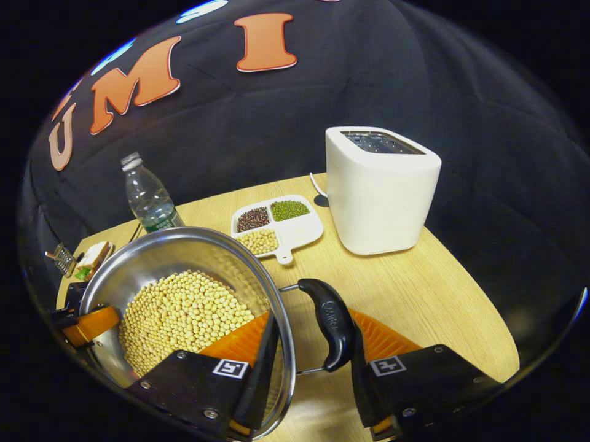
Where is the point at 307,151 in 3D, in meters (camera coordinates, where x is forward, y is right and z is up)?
(0.561, 0.036, 0.236)

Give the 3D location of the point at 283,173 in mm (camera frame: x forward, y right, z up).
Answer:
(589, -38, 165)

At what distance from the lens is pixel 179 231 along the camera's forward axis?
0.632ft

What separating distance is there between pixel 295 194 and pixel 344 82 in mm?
416

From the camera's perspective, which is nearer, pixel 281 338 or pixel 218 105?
pixel 281 338

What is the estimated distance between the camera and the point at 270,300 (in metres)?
0.12

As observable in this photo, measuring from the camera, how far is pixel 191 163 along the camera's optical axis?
19.61 inches

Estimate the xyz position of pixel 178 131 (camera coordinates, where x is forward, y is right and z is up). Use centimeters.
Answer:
(42.2, -32.5, 28.3)

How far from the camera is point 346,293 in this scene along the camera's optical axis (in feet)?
0.74

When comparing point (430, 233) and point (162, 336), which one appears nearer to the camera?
point (162, 336)

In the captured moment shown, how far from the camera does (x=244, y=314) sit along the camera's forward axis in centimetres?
17.3

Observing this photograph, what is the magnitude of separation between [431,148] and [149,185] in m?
0.79

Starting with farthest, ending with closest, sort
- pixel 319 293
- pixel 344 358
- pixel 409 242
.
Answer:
pixel 409 242 → pixel 319 293 → pixel 344 358

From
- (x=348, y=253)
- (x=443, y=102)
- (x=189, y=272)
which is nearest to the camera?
(x=189, y=272)

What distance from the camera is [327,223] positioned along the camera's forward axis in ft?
1.13

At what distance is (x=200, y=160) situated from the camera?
0.50 meters

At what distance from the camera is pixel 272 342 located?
0.10 metres

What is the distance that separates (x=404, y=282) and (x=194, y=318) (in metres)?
0.26

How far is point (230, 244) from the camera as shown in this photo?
0.548 feet

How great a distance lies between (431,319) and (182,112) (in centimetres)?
69.9

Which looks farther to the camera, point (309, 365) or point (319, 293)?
point (309, 365)

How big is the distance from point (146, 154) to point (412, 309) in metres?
0.72

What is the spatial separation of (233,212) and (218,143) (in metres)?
0.25
